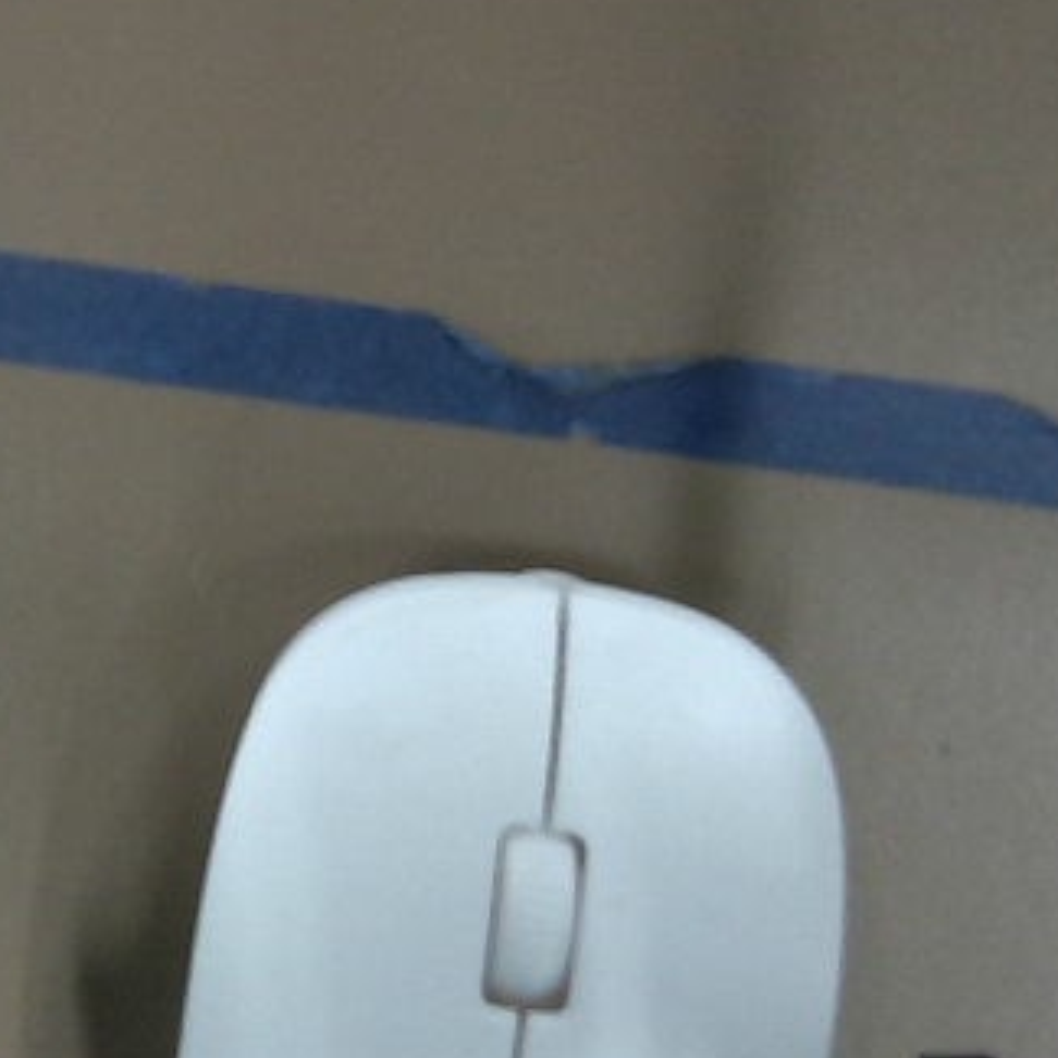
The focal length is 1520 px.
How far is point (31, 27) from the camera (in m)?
0.133
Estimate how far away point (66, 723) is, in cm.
14.8
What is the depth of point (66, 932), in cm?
15.3
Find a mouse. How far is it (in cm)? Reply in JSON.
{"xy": [524, 925], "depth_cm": 12.8}
